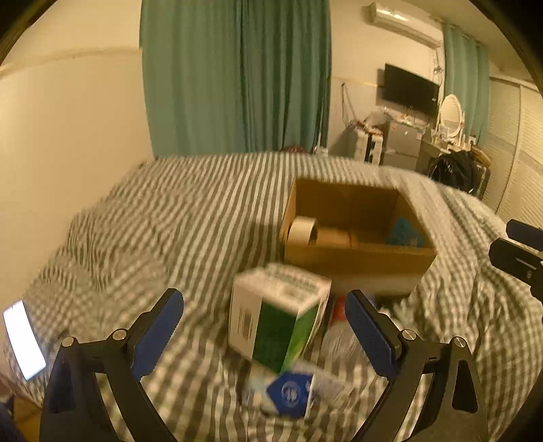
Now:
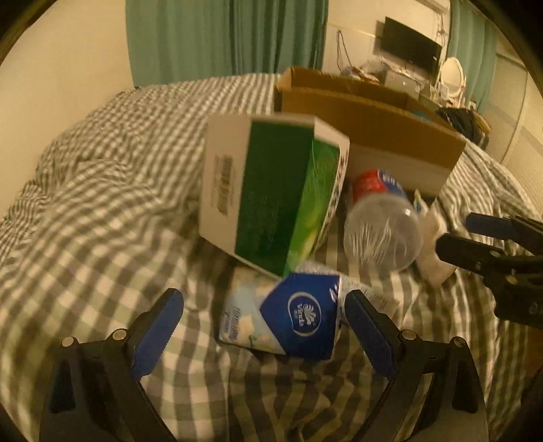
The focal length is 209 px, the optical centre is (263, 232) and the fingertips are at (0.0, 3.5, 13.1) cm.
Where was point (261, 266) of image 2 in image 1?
[267, 366]
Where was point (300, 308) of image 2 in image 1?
[289, 391]
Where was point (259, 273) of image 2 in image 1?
[266, 369]
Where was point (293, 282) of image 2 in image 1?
[285, 377]
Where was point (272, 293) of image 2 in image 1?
[273, 383]
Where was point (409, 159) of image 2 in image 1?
[383, 277]
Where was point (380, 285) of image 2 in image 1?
[345, 375]
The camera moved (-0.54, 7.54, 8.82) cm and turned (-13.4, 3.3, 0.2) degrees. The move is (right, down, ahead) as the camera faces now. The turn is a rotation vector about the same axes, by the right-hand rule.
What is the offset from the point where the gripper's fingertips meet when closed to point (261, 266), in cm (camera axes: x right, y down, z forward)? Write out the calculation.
Same point in image 1: (267, 366)
Lens distortion: too large to triangulate
Estimated depth ≈ 12.5 cm
Right of the camera = (x − centre x) × depth ÷ focal length = (261 − 263) × 12.5 ÷ 209 = -0.1 cm
Down from the camera = (y − centre y) × depth ÷ focal length = (266 − 232) × 12.5 ÷ 209 = 2.0 cm
Offset = (right, down, depth) − fingertips = (-0.1, 2.0, 12.5) − (0.0, 3.5, 13.1) = (-0.1, -1.5, -0.6) cm
If I closed now, would that point be between the fingertips? maybe
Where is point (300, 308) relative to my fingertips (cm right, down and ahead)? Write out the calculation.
Same point in image 1: (289, 391)
Lens distortion: too large to triangulate
Estimated depth ≈ 11.5 cm
Right of the camera ≈ 2.2 cm
Down from the camera ≈ 4.4 cm
Offset = (right, down, depth) − fingertips = (2.2, 4.4, 11.5) − (0.0, 3.5, 13.1) = (2.2, 0.9, -1.6) cm
If I closed now, would that point be between the fingertips? maybe
